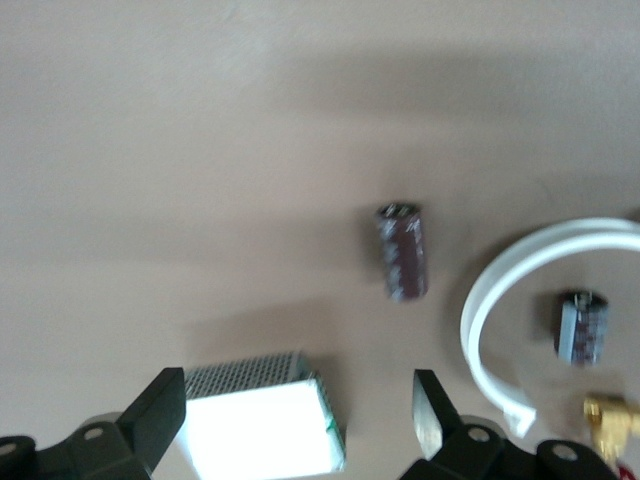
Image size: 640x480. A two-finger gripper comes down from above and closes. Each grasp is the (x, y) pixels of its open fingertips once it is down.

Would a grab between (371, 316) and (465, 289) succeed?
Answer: No

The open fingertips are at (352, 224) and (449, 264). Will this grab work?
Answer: Yes

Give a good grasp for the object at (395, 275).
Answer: [[367, 254], [438, 244]]

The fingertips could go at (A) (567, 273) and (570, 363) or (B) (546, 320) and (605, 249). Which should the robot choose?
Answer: A

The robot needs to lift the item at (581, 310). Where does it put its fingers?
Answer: [[524, 305], [615, 335]]

